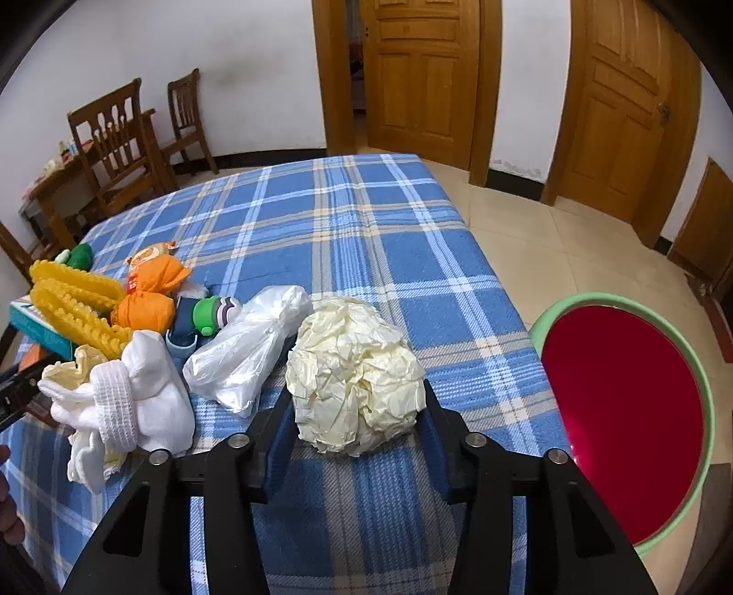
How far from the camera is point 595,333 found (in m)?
0.217

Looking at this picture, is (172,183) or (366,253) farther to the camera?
(172,183)

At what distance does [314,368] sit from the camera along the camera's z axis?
9.3cm

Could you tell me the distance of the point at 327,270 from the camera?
0.183 meters

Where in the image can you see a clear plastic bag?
[250,346]

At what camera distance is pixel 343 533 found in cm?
8.8

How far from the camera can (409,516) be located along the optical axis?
9.1cm

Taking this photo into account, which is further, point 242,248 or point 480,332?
point 242,248

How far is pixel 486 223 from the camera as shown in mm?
1165

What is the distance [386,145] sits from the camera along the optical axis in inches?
68.16

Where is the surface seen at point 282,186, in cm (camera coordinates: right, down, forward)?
(-8.4, -13.7, 27.6)

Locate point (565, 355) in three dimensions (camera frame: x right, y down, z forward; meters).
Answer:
(0.218, 0.045, 0.243)

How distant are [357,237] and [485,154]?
149.1 centimetres

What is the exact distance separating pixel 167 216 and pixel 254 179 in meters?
0.118

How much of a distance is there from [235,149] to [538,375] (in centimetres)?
225.1

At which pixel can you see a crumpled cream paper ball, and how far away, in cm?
(355, 373), 9.5 cm

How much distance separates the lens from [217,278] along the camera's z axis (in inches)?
7.40

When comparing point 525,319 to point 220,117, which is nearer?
point 525,319

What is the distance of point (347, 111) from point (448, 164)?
726 millimetres
